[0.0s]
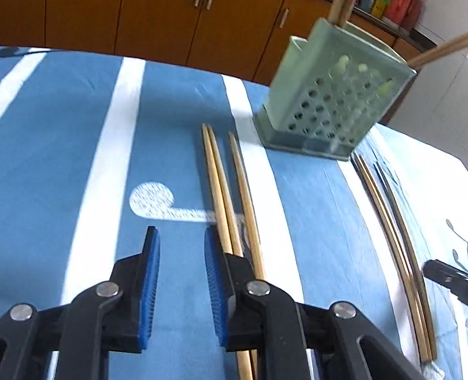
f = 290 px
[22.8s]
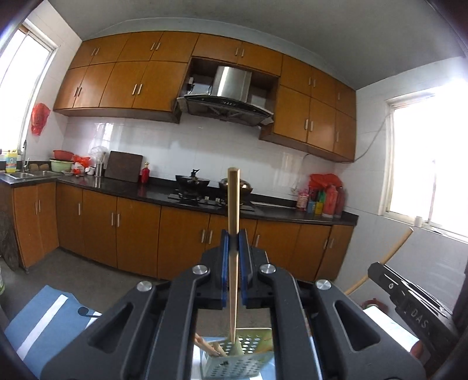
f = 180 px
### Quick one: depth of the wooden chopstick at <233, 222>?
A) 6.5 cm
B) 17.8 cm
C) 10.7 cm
C

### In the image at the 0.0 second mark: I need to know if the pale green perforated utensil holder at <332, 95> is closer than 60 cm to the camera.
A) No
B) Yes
B

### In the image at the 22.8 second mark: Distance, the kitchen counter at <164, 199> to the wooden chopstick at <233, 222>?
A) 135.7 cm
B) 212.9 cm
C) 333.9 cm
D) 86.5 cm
A

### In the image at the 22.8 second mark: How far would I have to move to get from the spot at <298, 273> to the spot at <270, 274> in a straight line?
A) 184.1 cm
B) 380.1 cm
A

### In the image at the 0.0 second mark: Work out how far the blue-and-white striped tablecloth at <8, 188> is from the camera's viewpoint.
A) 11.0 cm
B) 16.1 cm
B

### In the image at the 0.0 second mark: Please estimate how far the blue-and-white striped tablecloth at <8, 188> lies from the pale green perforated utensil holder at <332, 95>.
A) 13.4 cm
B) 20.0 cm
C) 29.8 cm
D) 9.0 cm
C

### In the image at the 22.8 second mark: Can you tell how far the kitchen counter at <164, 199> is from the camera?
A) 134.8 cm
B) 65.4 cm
A

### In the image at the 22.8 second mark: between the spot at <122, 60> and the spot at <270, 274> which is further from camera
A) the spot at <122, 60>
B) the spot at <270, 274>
A

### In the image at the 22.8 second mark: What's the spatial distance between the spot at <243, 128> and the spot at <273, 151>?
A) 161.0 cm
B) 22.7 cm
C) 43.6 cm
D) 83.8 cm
C

